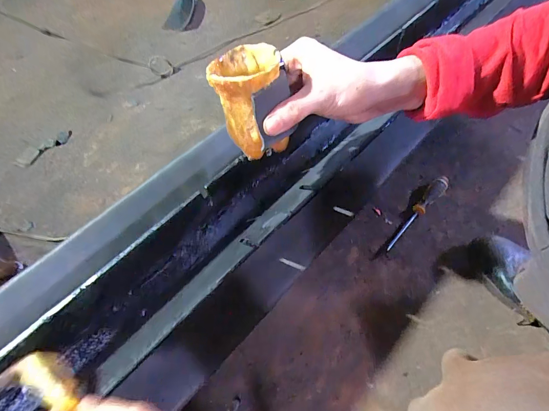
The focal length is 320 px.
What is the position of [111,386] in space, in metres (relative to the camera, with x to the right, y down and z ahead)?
(-0.140, 0.157, 0.286)

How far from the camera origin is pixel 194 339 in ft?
1.215

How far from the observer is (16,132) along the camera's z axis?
88.7 centimetres

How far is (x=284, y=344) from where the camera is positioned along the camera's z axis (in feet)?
1.912

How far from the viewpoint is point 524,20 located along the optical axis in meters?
0.292

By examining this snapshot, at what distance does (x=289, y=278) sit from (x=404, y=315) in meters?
0.306

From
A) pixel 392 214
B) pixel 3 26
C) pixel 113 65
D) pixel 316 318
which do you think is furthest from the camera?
pixel 3 26

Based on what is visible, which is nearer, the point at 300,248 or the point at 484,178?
the point at 300,248

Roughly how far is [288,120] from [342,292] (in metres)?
0.443

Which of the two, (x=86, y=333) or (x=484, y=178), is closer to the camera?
(x=86, y=333)

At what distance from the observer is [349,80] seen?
27.5cm

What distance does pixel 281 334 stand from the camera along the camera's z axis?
1.939 feet

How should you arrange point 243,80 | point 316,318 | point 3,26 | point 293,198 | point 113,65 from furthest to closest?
point 3,26
point 113,65
point 316,318
point 293,198
point 243,80

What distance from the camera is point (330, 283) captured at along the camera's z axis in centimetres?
62.6

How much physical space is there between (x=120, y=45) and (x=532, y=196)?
127.7 centimetres

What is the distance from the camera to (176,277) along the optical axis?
373mm

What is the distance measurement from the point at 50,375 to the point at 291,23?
4.204 ft

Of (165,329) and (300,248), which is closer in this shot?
(165,329)

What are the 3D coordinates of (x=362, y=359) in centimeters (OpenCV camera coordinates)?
(15.1, 26.2, 55.7)

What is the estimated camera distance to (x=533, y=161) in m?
0.342

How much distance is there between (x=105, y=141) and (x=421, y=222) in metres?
0.807

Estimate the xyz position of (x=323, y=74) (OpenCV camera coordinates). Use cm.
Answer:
(4.2, -11.2, 27.5)

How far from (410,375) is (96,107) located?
975 mm
